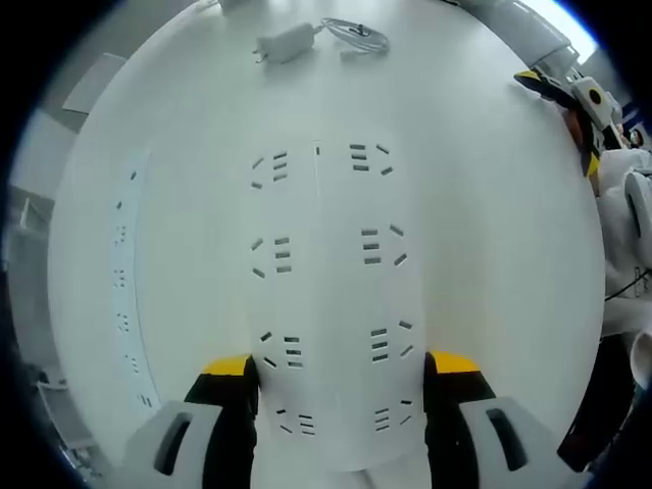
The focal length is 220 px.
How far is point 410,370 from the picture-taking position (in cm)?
8.9

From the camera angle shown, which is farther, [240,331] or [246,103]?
[246,103]

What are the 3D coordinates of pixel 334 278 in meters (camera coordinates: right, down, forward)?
(0.004, 0.015, 0.093)

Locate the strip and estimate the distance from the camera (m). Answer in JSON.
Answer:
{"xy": [336, 296], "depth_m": 0.092}

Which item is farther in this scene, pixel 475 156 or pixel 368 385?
pixel 475 156

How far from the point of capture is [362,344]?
0.09m

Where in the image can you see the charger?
[286,42]

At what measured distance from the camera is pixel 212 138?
5.37 inches

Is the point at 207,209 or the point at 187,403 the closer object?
the point at 187,403

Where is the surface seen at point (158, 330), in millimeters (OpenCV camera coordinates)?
(-127, 62, 117)

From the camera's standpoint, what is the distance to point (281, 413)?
85mm

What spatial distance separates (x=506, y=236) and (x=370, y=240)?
0.399ft

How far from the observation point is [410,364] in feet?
0.29

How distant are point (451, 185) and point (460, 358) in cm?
11.2

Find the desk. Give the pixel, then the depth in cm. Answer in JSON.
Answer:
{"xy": [489, 255], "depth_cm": 12.2}

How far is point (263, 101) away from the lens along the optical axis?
14.1 centimetres

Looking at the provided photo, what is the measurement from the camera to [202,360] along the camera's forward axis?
114 mm

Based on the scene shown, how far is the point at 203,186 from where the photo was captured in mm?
130

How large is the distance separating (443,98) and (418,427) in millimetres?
251

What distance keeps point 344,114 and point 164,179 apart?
0.488 ft
